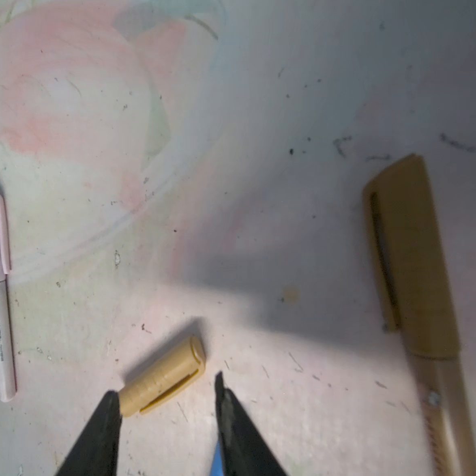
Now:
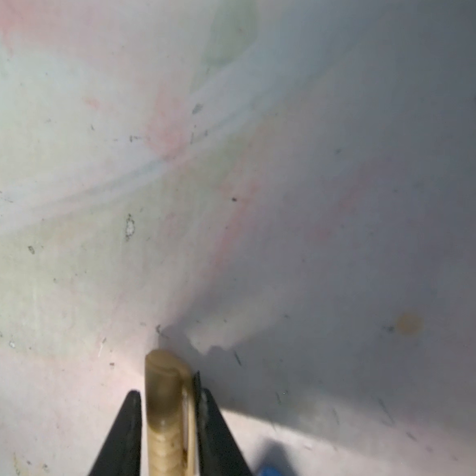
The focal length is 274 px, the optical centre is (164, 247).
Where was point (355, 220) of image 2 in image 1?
[244, 232]
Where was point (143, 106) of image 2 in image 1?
[116, 183]
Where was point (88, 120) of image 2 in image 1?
[86, 195]
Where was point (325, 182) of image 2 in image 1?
[223, 212]
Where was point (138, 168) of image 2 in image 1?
[117, 220]
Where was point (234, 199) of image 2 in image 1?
[175, 230]
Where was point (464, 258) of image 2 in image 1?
[309, 246]
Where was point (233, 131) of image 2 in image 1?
[167, 190]
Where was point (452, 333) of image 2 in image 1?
[318, 296]
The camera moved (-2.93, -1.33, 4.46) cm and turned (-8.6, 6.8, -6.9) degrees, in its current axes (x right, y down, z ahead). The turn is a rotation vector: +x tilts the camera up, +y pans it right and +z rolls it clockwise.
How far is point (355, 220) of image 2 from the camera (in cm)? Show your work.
Match in image 1: (244, 232)
Lens distortion: small
With the camera's turn undone = (244, 232) rotated by (8.6, -6.8, 6.9) degrees = (214, 199)
Shift in x = 214 - 355 = -141 px
Pixels from centre = 214 - 164 = 50 px
Depth = (focal length · move right - pixels from centre · move ahead) / shift = (274 · (-2.93) - 50 · 4.46) / (-141) = (-802.82 - 223) / (-141) = -1025.82 / (-141) = 7.3 cm
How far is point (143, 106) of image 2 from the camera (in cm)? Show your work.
Match in image 1: (116, 183)
Lens distortion: small, but non-square pixels can throw off triangulation
Depth by eye ≈ 8.7 cm
